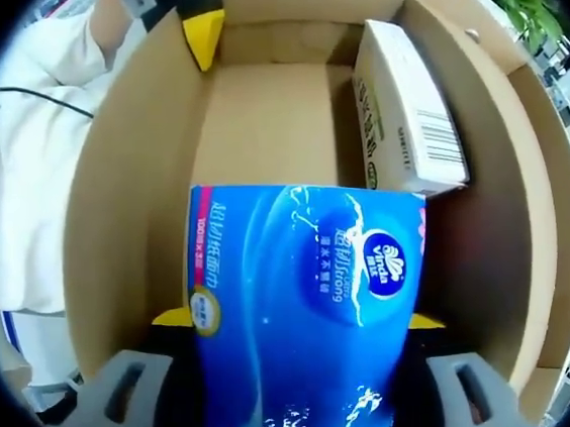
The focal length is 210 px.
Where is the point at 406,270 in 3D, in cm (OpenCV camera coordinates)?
(4.3, 2.0, 6.4)

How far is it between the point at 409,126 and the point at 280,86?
118 millimetres

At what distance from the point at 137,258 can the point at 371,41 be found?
177mm

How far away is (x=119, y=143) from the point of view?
67 mm

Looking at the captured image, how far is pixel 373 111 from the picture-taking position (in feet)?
0.355

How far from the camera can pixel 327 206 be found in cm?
7.0

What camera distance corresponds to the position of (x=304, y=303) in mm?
63

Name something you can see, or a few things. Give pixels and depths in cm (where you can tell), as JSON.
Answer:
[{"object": "pack", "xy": [305, 303], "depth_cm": 6.3}, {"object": "green plant", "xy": [523, 0]}, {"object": "carton", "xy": [406, 111], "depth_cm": 7.0}, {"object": "box floor", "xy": [265, 121], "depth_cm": 14.3}]

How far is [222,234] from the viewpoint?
7.0 centimetres

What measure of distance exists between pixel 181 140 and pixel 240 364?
0.127 meters

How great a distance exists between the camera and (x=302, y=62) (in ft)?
0.504

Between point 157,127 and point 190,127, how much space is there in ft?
0.127

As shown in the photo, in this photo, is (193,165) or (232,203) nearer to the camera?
(232,203)

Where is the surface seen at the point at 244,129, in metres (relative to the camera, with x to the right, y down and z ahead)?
(-0.029, -0.060, 0.142)

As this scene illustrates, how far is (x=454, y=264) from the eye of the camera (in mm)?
74

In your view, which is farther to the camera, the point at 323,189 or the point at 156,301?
the point at 156,301

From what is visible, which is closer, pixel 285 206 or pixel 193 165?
pixel 285 206

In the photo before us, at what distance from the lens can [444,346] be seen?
2.06 inches
